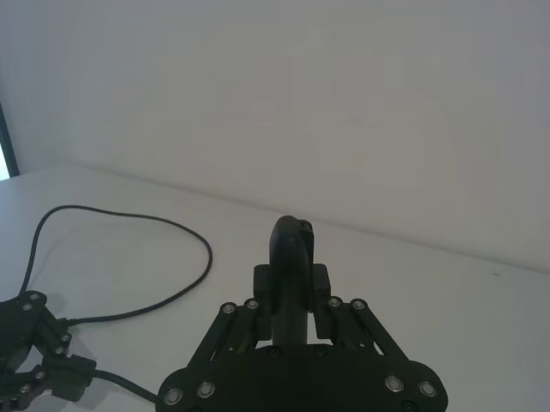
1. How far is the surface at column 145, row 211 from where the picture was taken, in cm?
Looks like 56.0 cm.
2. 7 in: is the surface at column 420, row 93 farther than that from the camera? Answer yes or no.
yes
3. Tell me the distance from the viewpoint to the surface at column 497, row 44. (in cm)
Depth: 37.3 cm.
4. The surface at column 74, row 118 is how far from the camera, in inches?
Approximately 27.1 in.
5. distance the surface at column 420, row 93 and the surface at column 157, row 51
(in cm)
It comes to 40.3 cm.
